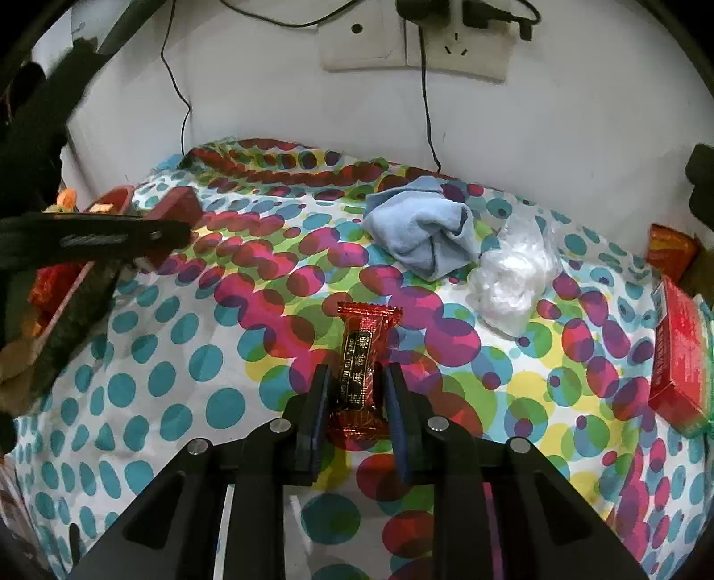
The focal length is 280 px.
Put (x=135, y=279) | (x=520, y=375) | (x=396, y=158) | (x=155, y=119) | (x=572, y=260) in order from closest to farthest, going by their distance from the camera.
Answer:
(x=520, y=375) < (x=572, y=260) < (x=135, y=279) < (x=396, y=158) < (x=155, y=119)

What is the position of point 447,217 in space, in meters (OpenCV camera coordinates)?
(0.048, -0.045, 0.134)

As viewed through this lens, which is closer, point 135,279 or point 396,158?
point 135,279

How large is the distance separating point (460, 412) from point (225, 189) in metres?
0.329

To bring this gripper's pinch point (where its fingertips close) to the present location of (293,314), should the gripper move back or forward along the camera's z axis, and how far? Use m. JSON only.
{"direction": "forward", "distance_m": 0.030}

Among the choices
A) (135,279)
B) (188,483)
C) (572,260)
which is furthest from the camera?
(135,279)

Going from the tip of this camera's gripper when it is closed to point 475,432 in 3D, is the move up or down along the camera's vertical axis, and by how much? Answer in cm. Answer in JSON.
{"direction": "down", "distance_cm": 2.2}

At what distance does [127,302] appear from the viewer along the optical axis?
18.1cm

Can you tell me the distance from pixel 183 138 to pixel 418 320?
1.570ft

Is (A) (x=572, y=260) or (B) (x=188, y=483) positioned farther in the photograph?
(A) (x=572, y=260)

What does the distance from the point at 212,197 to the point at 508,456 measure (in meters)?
0.349

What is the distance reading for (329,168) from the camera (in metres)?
0.276

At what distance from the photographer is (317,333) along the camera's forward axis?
0.490 feet

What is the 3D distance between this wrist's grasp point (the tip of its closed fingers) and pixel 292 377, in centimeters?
3.4

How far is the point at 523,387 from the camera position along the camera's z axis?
116mm

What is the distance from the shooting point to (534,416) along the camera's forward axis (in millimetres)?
106

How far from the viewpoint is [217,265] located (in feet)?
0.644

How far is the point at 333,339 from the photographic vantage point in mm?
146

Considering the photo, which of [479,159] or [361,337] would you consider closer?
[361,337]

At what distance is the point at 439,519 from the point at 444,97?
0.888 ft

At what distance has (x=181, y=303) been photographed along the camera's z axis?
17.4 centimetres

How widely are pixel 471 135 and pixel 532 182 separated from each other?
0.231 feet

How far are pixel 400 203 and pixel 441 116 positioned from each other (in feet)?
0.418

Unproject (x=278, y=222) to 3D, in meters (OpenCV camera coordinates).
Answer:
(-0.067, -0.070, 0.225)

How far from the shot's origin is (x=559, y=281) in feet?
0.511

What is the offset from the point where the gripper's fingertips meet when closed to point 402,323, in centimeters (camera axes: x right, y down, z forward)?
(2.4, -2.5, 1.9)

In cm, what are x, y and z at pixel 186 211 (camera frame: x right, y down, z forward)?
(-11.9, -6.4, 15.9)
